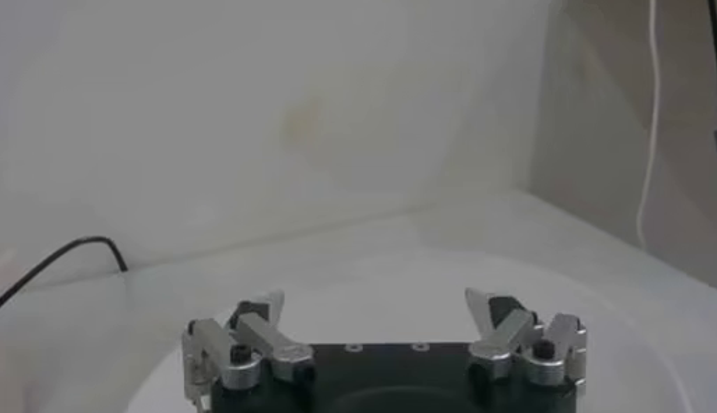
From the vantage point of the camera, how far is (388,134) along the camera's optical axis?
0.586 metres

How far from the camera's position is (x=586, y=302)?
311 millimetres

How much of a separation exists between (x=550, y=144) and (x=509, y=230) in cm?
19.7

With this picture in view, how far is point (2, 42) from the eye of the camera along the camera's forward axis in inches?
18.78

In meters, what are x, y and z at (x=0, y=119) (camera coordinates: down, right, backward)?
(-0.097, -0.397, -0.499)

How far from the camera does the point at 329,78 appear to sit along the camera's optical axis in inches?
21.72

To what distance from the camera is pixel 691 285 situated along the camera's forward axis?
347 millimetres

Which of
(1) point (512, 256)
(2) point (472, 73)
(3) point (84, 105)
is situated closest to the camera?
(1) point (512, 256)

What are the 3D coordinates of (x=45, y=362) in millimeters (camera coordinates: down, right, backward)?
(137, -276, -402)

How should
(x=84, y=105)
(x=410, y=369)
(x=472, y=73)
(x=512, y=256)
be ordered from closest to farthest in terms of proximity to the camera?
(x=410, y=369)
(x=512, y=256)
(x=84, y=105)
(x=472, y=73)

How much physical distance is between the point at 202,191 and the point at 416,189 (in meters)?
0.274

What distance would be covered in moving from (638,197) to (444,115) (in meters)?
0.330

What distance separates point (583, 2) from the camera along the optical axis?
57.7 centimetres

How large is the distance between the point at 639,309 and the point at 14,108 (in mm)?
633

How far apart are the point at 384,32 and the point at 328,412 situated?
0.493m

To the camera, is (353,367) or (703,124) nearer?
(353,367)

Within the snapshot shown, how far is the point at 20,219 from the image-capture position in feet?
1.763

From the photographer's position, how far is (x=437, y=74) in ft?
1.881

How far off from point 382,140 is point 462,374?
457 mm

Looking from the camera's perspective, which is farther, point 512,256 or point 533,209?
point 533,209

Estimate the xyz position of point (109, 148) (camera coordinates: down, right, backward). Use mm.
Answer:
(-68, -291, -530)

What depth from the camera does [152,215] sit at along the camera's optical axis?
564 mm

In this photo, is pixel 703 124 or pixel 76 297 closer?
pixel 76 297
